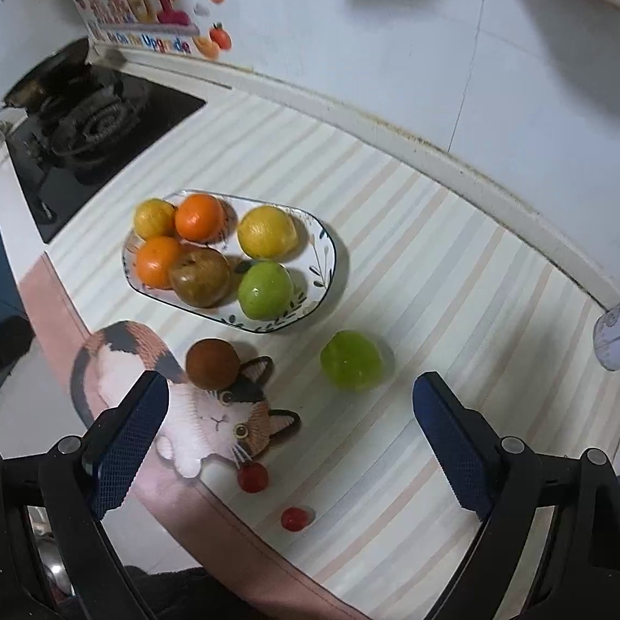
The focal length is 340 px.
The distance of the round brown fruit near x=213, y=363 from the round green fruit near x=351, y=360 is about 13 centimetres.
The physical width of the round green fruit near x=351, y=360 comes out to 6 centimetres.
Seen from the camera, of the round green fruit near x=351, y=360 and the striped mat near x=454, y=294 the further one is the striped mat.
